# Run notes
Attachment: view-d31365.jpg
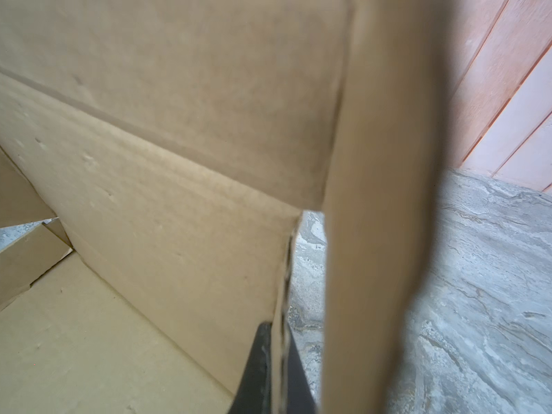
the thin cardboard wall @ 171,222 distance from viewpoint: 0.093 m
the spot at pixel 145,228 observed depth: 0.111 m
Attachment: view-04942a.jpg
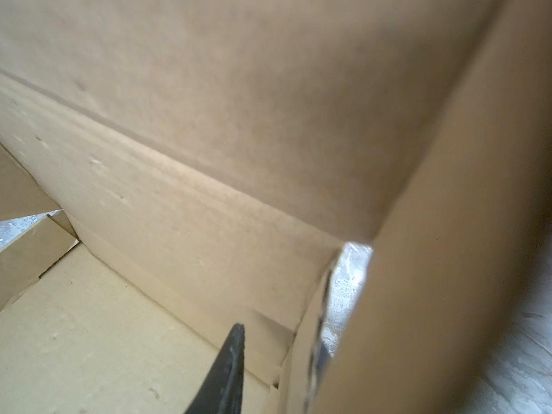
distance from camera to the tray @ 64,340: 0.217 m
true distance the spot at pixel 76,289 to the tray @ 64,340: 0.044 m
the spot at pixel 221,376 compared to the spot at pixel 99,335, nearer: The spot at pixel 221,376
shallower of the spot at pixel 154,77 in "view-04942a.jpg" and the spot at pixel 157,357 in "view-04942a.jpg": The spot at pixel 154,77 in "view-04942a.jpg"
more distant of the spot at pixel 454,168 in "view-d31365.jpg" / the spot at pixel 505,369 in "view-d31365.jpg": The spot at pixel 454,168 in "view-d31365.jpg"
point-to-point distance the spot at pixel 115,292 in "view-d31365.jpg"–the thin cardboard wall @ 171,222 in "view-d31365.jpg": 0.214 m
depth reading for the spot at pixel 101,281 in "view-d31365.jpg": 0.249 m
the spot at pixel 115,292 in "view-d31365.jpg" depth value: 0.245 m
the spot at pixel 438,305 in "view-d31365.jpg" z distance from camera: 0.259 m
